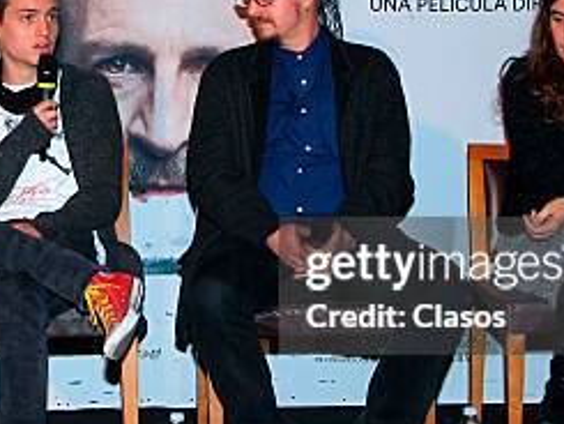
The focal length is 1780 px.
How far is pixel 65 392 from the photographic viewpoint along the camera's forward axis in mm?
5283

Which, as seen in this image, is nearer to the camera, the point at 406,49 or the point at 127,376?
the point at 127,376

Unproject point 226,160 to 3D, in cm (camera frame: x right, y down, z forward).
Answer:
(-14, -13, 452)

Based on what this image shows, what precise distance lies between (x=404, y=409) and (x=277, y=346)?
36 centimetres

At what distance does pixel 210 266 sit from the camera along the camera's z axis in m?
4.41

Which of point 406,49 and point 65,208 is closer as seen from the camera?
point 65,208

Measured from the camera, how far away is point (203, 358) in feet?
14.4

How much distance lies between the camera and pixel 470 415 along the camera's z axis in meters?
4.54

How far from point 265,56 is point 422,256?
0.66 m

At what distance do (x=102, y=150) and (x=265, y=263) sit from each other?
1.62 ft

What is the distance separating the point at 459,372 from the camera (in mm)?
5437

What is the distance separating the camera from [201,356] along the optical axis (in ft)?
14.4

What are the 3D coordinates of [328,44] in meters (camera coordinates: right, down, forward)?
(0.12, -0.43, 4.64)

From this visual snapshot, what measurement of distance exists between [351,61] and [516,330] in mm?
801

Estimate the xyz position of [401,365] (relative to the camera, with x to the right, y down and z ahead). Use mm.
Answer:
(290, 373, 4395)

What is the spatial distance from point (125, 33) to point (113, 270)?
1.01 meters

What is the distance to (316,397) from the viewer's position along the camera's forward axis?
5.39 m

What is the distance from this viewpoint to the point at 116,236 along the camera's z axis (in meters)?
4.57

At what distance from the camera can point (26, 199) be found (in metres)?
4.43

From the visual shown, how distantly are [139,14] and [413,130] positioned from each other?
891 mm

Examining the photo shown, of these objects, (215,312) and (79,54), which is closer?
(215,312)
